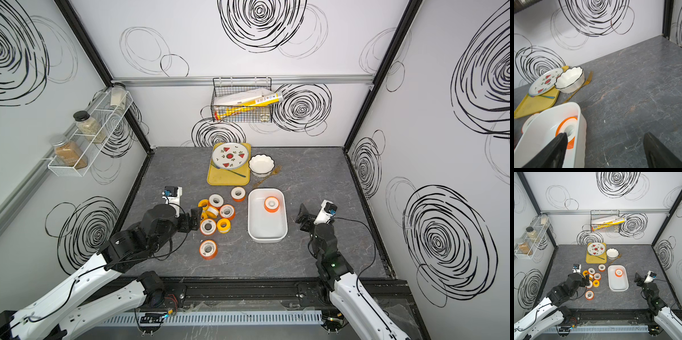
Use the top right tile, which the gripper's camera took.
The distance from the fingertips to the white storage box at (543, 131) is 11.2 inches.
